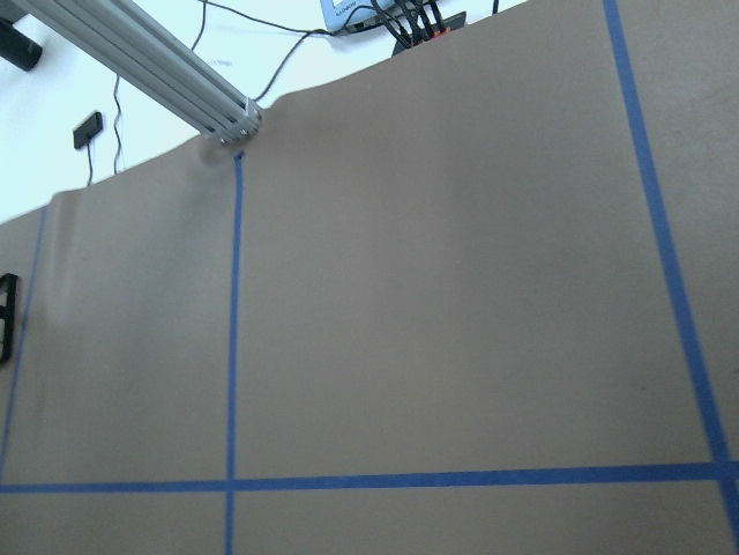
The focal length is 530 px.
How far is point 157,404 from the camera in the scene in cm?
57.1

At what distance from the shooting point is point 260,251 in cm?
55.1

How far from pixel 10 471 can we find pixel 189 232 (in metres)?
0.40

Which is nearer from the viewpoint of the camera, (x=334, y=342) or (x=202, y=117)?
(x=334, y=342)

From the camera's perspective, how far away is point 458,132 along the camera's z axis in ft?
1.54

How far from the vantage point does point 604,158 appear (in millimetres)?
407

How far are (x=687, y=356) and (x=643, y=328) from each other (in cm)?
3.2

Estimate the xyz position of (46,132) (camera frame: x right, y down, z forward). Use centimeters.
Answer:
(-66.7, -29.6, 109.6)

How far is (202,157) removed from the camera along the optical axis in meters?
0.63

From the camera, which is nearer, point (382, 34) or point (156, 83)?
point (156, 83)

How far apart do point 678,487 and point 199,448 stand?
1.346ft

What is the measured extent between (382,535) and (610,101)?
385 mm

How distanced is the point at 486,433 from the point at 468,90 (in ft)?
0.96

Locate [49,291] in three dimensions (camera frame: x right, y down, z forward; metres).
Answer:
(-0.445, 0.023, 0.737)

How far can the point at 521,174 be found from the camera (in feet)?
1.43

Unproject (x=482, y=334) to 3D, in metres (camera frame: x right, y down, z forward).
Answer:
(0.090, 0.047, 0.427)

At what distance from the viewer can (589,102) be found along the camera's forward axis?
42.1cm

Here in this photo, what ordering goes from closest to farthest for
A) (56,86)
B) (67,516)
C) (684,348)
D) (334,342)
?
(684,348) → (334,342) → (67,516) → (56,86)

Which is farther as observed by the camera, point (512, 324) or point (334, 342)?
point (334, 342)

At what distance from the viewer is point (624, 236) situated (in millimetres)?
387

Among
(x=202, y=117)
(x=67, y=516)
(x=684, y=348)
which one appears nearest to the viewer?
(x=684, y=348)

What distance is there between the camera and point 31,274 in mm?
774

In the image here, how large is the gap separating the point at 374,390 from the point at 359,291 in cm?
8.8
